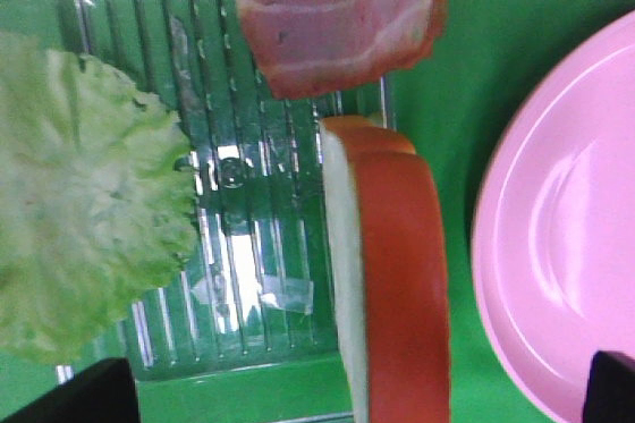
Would a left-to-right scan of this photo reach the lettuce before the bacon? -> yes
Looking from the camera, should the label 'the lettuce is on the right of the bacon' be rejected? -> yes
Which vertical edge of the frame is not the closest one to the plate near column 598, row 238, left or right? -> left
If this photo were flipped upside down, would the bacon appear below the lettuce? -> yes
